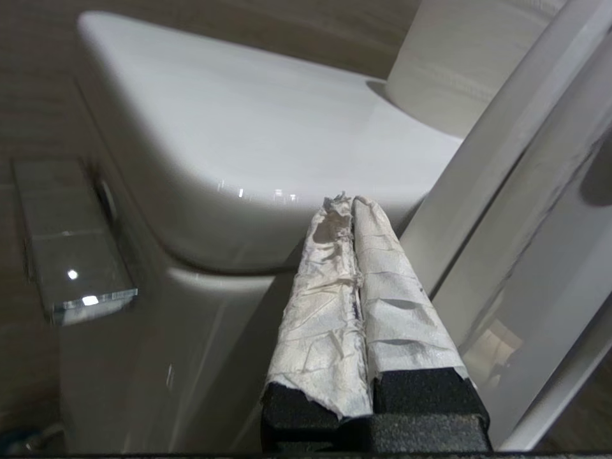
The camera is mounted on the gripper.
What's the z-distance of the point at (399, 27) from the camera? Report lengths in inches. Somewhere near 20.1 inches.
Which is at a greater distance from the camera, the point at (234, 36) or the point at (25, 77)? The point at (234, 36) is the farther one.
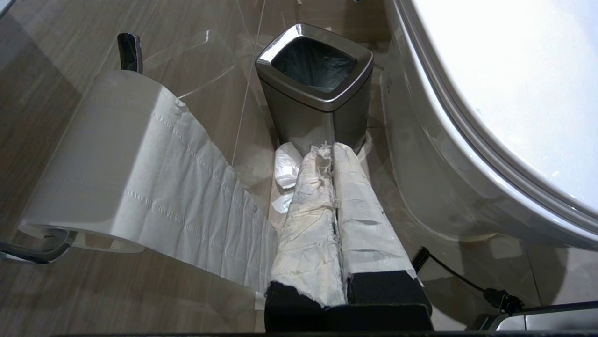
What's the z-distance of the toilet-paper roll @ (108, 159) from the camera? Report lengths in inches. Somewhere near 6.6 inches.
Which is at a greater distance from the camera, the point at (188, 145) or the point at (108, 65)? The point at (108, 65) is the farther one.
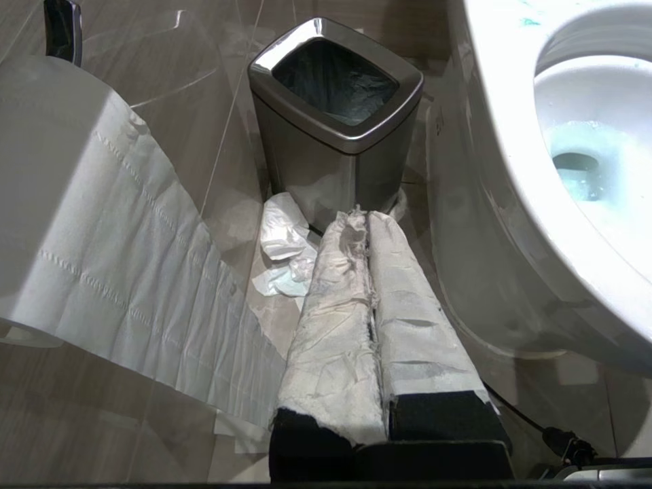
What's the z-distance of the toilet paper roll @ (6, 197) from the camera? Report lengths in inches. Somewhere near 5.8 inches.
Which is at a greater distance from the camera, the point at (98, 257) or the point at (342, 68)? The point at (342, 68) is the farther one.
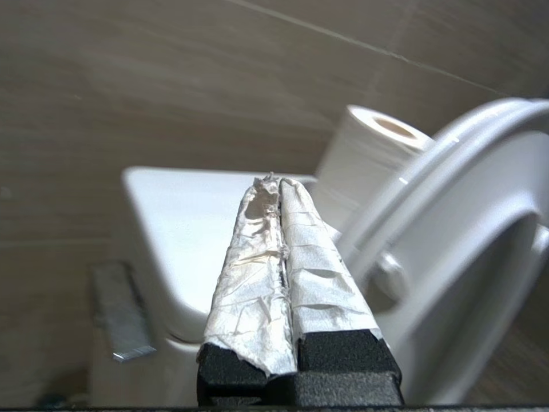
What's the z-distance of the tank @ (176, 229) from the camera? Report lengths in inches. Somewhere near 10.9 inches.
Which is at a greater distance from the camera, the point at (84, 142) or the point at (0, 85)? The point at (84, 142) is the farther one.
